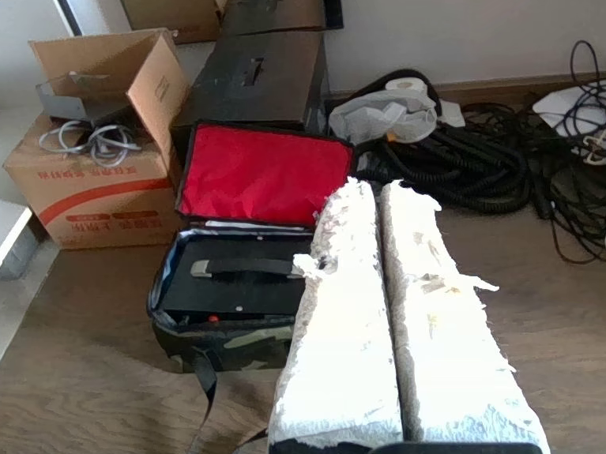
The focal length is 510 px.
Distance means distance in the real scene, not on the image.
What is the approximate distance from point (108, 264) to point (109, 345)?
208 millimetres

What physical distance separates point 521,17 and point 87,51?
960 millimetres

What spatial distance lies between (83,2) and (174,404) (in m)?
0.954

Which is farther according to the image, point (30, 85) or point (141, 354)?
point (30, 85)

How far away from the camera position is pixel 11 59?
129.9 centimetres

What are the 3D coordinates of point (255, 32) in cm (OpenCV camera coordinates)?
(-11.0, -45.5, 121.0)

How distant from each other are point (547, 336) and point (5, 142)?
126.6 centimetres

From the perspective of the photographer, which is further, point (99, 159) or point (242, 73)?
point (242, 73)

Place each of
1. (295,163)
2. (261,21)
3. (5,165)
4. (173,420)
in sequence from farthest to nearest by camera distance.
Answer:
(261,21) → (5,165) → (295,163) → (173,420)

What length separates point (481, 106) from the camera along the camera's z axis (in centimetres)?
129.1

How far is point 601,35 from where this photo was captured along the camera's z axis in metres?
1.175

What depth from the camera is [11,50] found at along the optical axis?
1.280m

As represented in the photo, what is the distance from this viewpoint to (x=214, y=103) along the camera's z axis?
39.42 inches

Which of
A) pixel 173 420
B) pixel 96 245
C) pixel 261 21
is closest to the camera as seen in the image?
pixel 173 420

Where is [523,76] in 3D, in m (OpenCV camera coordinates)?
(0.557, -0.381, 1.262)

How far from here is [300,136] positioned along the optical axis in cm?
90.9

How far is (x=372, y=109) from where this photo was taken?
1.103m

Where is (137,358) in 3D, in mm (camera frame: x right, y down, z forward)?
(-287, 230, 908)

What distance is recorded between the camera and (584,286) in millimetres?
871

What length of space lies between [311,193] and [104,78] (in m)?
0.565

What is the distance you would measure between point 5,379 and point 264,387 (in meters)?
0.468

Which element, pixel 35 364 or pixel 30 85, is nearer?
pixel 35 364

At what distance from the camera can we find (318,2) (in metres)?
1.153
